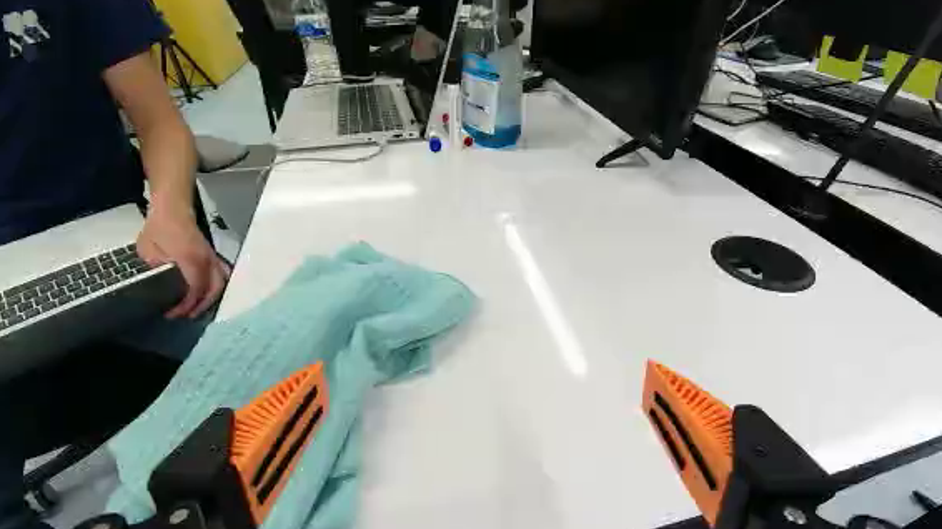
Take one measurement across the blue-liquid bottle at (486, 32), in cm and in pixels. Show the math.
Actual size ≈ 6.5 cm
Edges: (465, 32), (513, 32)
Apparent size = 513 − 465 = 48 px
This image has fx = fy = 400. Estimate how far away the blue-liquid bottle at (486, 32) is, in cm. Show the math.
Distance from the camera = focal length × actual size / apparent size = 400 × 6.5 / 48 = 54.2 cm
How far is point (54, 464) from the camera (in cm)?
86.3
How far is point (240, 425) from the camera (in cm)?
12.9
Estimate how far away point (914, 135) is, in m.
0.616
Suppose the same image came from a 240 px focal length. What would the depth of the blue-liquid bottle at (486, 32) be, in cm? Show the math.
Distance from the camera = focal length × actual size / apparent size = 240 × 6.5 / 48 = 32.5 cm
